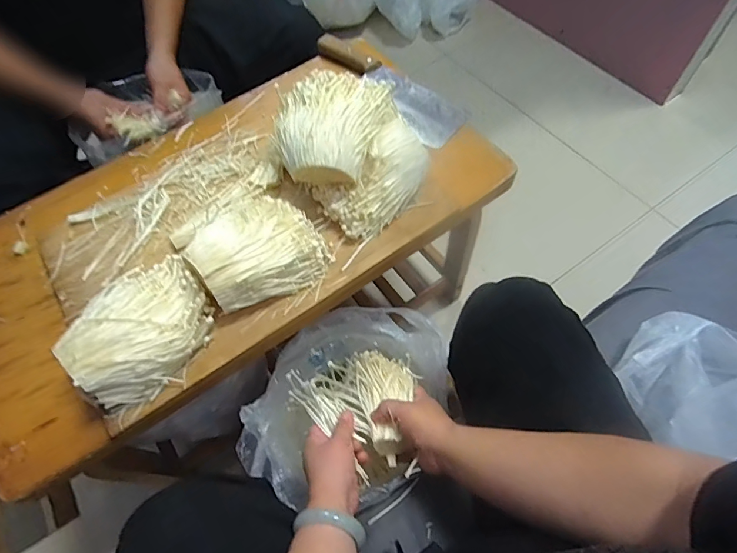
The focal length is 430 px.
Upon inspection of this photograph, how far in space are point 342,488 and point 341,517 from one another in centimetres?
2.9

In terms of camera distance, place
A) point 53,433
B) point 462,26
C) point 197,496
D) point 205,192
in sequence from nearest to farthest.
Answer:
point 197,496 < point 53,433 < point 205,192 < point 462,26

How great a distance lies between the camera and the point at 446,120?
662 millimetres

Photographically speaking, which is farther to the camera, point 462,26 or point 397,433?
point 462,26

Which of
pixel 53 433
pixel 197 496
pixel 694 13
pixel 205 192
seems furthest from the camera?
pixel 694 13

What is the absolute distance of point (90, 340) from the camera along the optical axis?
433 mm

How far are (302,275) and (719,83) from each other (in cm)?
164.3

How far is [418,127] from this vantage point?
0.664m

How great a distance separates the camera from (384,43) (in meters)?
1.576

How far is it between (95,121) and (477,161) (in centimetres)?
64.1

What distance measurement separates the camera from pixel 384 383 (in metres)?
0.537

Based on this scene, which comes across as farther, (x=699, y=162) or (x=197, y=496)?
(x=699, y=162)

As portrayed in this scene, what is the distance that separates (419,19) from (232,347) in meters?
1.452

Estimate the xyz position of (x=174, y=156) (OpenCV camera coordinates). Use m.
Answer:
(-0.299, -0.186, 0.667)

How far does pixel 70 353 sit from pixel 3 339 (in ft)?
0.611

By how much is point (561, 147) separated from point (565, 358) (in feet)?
3.300

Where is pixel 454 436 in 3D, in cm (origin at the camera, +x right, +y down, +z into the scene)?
(8.6, 15.9, 42.8)

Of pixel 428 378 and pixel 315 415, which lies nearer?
pixel 315 415

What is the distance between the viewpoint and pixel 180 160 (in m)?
0.635

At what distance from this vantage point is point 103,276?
1.808 feet

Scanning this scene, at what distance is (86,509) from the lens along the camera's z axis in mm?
877

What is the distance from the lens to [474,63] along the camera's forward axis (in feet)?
4.928

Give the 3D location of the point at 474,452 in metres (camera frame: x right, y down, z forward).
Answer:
(0.099, 0.164, 0.401)
